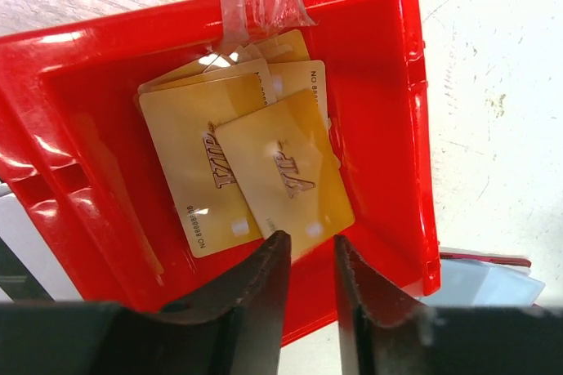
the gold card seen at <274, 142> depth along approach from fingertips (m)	0.056
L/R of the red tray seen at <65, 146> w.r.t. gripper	left
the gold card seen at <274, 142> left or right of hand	left
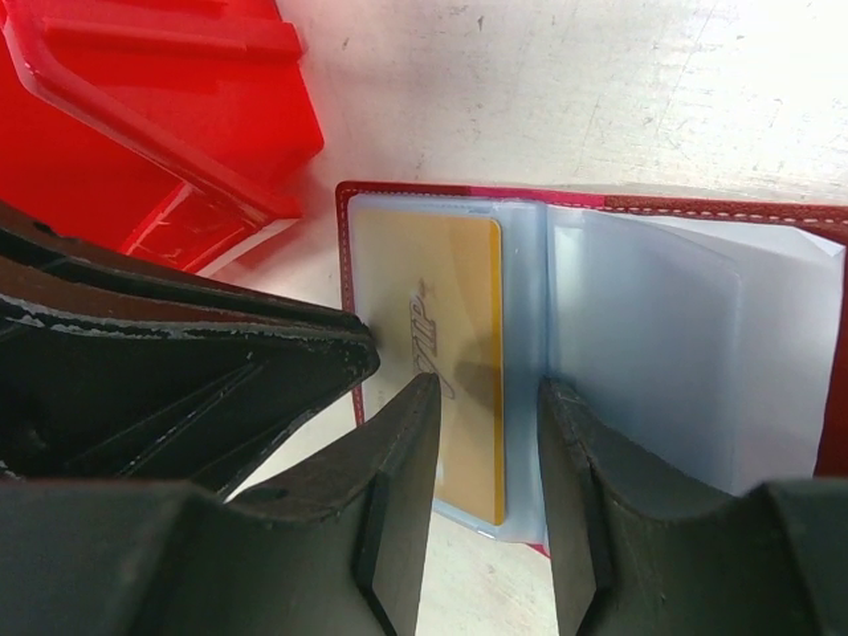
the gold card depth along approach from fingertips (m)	0.027
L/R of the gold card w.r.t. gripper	left
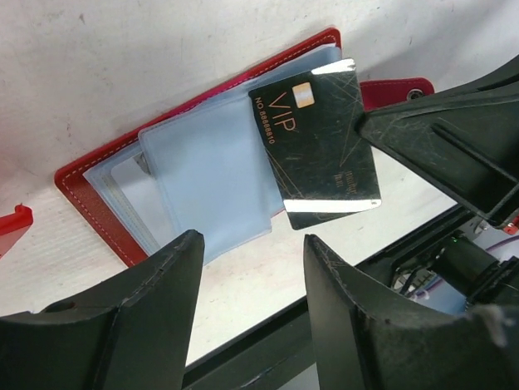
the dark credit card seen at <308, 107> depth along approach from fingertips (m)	0.071
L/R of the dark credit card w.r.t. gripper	right
